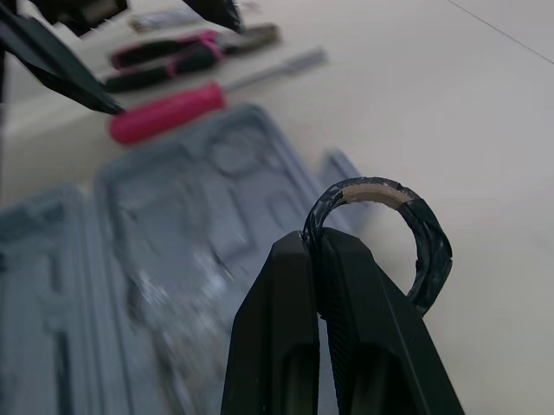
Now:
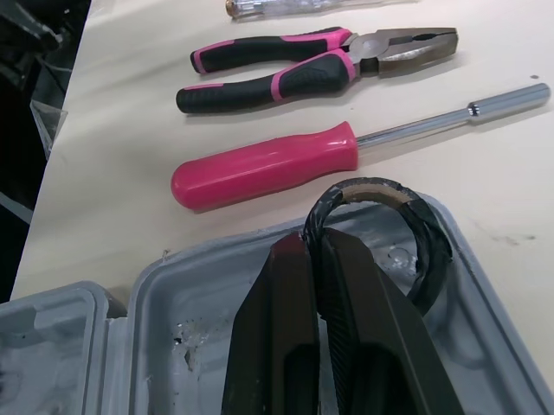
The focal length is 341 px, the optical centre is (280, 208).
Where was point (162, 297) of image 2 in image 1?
[111, 183]
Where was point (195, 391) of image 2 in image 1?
[138, 224]
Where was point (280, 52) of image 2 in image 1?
[171, 48]
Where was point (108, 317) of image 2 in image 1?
[79, 196]
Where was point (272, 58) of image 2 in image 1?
[167, 52]
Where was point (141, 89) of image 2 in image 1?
hidden
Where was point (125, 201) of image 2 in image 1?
[74, 154]
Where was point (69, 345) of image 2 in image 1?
[52, 229]
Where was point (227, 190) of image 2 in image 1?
[145, 127]
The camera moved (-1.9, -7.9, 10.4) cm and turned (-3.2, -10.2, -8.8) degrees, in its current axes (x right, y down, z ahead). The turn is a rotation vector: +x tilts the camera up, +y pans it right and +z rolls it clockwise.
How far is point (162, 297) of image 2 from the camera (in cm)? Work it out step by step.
Match in image 1: (111, 183)
Lens distortion: small
With the camera's turn undone = (111, 183) rotated by (3.2, 10.2, 8.8) degrees = (187, 146)
Disparity in y = 146 − 297 = -151 px
Pixels from centre = 146 − 208 = -62 px
Depth = (focal length × move down − pixels from centre × move ahead) ÷ disparity = (341 × (-7.9) − (-62) × 10.4) ÷ (-151) = (-2693.9 − (-644.8)) ÷ (-151) = -2049.1 ÷ (-151) = 13.6 cm
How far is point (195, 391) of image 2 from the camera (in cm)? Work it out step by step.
Match in image 1: (138, 224)
Lens distortion: small
With the camera's turn undone = (138, 224) rotated by (3.2, 10.2, 8.8) degrees = (205, 188)
Disparity in y = 188 − 391 = -203 px
Pixels from centre = 188 − 208 = -20 px
Depth = (focal length × move down − pixels from centre × move ahead) ÷ disparity = (341 × (-7.9) − (-20) × 10.4) ÷ (-203) = (-2693.9 − (-208)) ÷ (-203) = -2485.9 ÷ (-203) = 12.2 cm
